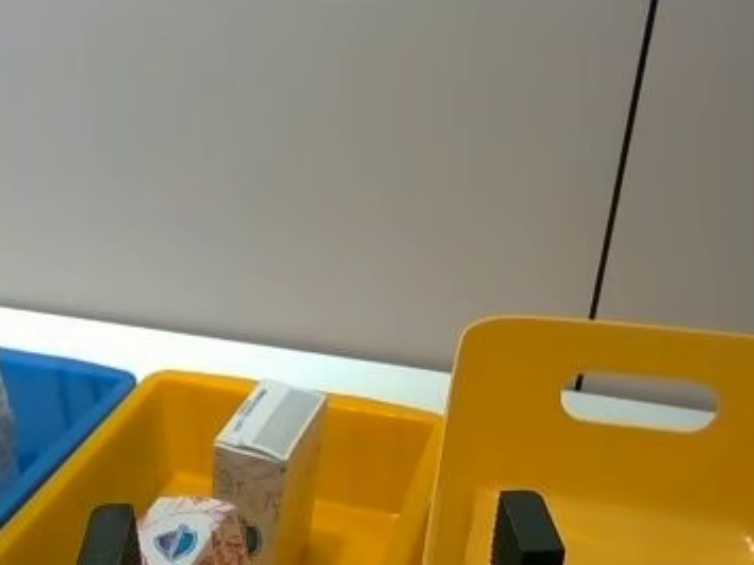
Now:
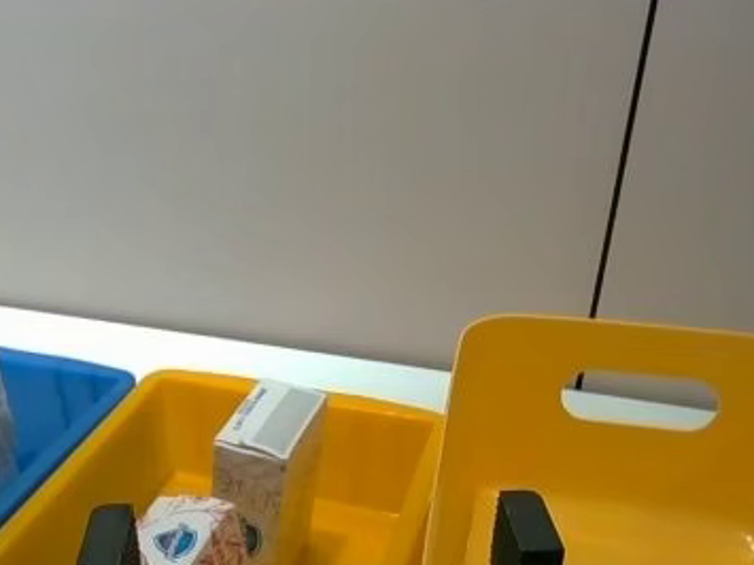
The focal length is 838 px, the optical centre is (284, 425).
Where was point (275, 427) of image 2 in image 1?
[275, 429]
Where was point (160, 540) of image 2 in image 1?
[160, 541]
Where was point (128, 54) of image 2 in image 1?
[129, 55]
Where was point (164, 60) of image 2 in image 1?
[165, 61]
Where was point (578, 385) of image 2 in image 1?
[578, 386]
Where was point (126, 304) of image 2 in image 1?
[126, 305]
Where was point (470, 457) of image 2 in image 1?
[470, 458]
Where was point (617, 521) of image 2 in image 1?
[616, 522]
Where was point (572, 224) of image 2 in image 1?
[572, 225]
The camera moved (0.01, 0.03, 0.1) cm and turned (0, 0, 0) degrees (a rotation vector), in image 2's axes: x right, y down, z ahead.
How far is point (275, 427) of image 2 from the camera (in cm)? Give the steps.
Match in image 1: (275, 429)
Lens distortion: small
Corrected for the turn = (275, 429) rotated by (0, 0, 0) degrees = (275, 429)
Parallax in y = 429 - 427 = 2 px, too small to triangulate
Depth ≈ 36.2 cm
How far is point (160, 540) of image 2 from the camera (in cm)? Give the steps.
Match in image 1: (160, 541)
Lens distortion: small
Corrected for the turn = (160, 541) rotated by (0, 0, 0) degrees = (160, 541)
Parallax in y = 541 - 540 = 1 px, too small to triangulate
Depth ≈ 30.8 cm
